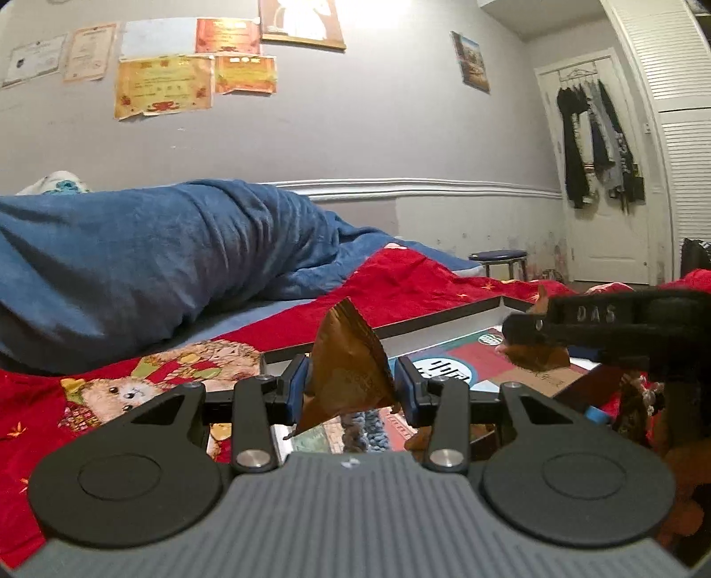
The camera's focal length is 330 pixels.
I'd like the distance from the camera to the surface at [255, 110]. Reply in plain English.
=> Its depth is about 1.13m.
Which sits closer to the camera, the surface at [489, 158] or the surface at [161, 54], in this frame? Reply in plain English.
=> The surface at [161, 54] is closest.
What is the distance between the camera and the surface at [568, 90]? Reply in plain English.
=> The camera is 2.17m from the surface at [568, 90].
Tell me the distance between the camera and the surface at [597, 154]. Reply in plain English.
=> Approximately 2.07m.
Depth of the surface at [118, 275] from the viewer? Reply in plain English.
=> About 0.41m from the camera.
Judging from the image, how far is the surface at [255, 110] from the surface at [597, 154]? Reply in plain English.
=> Somewhere around 2.66m.
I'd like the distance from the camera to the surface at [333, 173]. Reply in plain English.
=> The depth is 1.33m.
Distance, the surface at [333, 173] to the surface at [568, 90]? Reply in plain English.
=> roughly 2.58m
